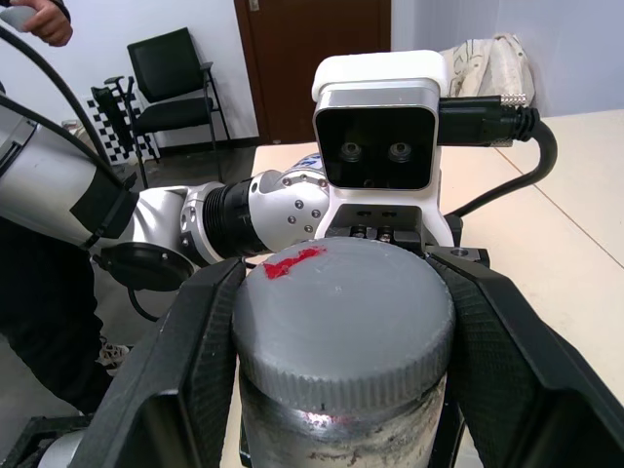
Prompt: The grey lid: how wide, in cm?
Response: 4.3 cm

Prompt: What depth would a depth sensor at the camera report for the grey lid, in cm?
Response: 8.1 cm

